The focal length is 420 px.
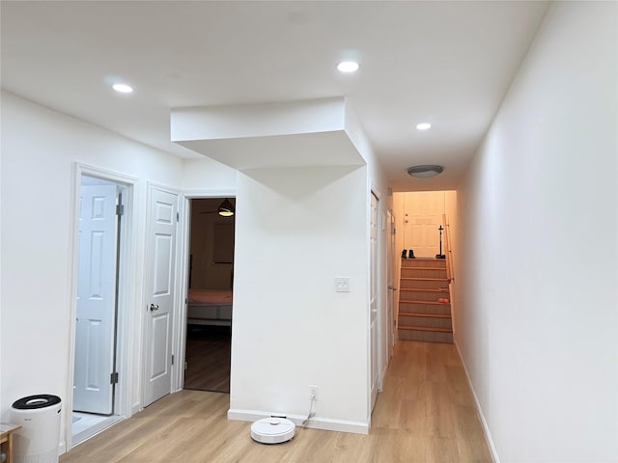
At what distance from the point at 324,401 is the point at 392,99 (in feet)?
7.84

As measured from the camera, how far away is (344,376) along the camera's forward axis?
3.39m

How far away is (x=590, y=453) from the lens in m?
1.26

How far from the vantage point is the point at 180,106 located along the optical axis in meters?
2.80

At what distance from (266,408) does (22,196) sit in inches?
95.5

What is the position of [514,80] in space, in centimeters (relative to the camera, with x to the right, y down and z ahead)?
(110, -81, 225)

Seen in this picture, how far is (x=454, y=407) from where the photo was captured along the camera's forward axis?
390 centimetres

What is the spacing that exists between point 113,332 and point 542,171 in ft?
11.4

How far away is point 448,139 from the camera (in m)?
3.57

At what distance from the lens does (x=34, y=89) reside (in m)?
2.54

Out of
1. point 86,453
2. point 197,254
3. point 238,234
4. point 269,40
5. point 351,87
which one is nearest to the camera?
point 269,40

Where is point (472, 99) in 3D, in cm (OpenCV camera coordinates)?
(102, -82, 262)

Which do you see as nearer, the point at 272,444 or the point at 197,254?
the point at 272,444

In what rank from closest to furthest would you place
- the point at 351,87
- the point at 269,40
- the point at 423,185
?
the point at 269,40, the point at 351,87, the point at 423,185

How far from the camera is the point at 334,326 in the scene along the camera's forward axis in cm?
344

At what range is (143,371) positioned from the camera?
151 inches

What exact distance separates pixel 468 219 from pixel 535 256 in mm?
2865

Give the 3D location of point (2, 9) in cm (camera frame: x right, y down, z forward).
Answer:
(-123, -90, 169)

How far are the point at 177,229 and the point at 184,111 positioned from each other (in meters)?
1.75

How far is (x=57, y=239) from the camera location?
114 inches

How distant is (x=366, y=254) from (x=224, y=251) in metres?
5.71

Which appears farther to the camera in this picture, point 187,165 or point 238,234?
point 187,165

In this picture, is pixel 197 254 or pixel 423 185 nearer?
pixel 423 185
